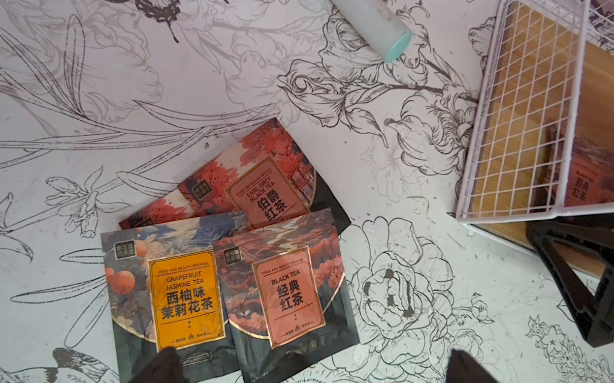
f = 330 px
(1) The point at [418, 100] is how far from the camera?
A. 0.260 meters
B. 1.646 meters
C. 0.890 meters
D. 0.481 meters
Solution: A.
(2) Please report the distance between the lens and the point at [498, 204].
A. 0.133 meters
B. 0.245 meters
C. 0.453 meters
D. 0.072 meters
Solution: B.
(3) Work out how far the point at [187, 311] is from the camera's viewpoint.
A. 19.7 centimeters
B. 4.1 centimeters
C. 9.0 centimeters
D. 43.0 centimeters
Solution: A.
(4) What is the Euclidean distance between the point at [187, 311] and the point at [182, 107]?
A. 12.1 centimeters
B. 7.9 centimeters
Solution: A.
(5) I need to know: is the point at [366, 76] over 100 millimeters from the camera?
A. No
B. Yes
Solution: B.
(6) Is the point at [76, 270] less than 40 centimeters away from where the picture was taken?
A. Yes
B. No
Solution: A.
